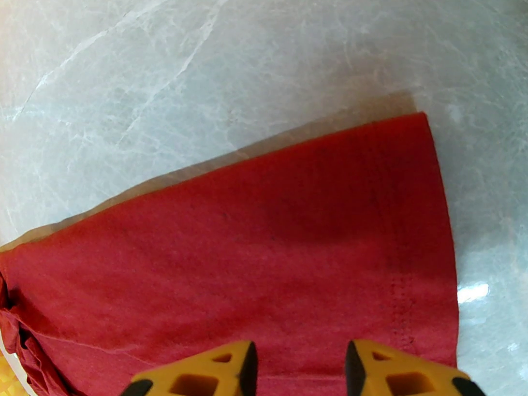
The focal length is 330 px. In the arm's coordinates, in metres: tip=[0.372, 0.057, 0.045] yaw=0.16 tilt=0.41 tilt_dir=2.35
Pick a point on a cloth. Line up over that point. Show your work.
Cloth: at (303, 249)
Where the gripper would land: (318, 287)
Gap right in the picture ≈ -0.005 m
Gap up in the picture ≈ 0.017 m
Picture right, in the arm's axes = (cos(yaw), sin(yaw)) = (cos(0.16), sin(0.16)) = (0.987, 0.159)
Picture up, in the arm's axes = (-sin(yaw), cos(yaw)) = (-0.159, 0.987)
Move = gap right * picture right + gap up * picture up = -0.005 * (0.987, 0.159) + 0.017 * (-0.159, 0.987) = (-0.008, 0.016) m
Goal = tip + move = (0.372, 0.057) + (-0.008, 0.016) = (0.364, 0.073) m
Length of the move = sqrt((-0.008)^2 + 0.016^2) = 0.018 m
Lined up before moving (within 0.02 m)? 0.018 < 0.02, so yes
